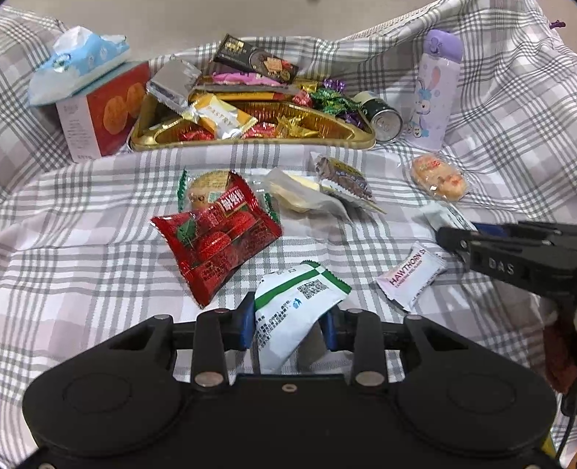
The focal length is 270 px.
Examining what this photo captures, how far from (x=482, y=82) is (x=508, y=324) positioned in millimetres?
416

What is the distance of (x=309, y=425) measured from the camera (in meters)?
0.046

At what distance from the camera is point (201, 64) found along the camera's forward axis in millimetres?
340

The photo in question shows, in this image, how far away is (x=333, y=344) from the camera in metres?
0.098

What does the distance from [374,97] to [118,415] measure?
437mm

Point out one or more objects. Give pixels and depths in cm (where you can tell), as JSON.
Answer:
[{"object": "blue tissue pack", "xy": [79, 61]}, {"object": "brown nut-bar pack", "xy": [343, 175], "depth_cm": 22.6}, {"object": "red-and-white box", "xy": [101, 109], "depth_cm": 24.0}, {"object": "small white HAWTHORN sachet", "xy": [413, 276], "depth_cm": 18.8}, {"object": "pale cake", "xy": [302, 193], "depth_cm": 21.7}, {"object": "gold tray", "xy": [251, 136], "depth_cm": 28.1}]

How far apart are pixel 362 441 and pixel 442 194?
290 mm

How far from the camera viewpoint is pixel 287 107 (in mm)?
312

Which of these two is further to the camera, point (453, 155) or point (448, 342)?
point (453, 155)

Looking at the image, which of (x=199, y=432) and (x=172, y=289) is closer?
(x=199, y=432)

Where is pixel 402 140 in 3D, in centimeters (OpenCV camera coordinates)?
(17.3, -14.4, 37.3)

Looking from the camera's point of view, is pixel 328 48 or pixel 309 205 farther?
pixel 328 48

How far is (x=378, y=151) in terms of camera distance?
296 mm

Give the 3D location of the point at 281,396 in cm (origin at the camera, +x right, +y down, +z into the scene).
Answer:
(-0.2, 3.7, 5.5)

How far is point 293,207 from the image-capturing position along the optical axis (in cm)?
22.3

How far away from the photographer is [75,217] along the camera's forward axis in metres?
0.204

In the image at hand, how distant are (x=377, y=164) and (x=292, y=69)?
22.9 centimetres

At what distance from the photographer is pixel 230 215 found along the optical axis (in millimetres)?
172
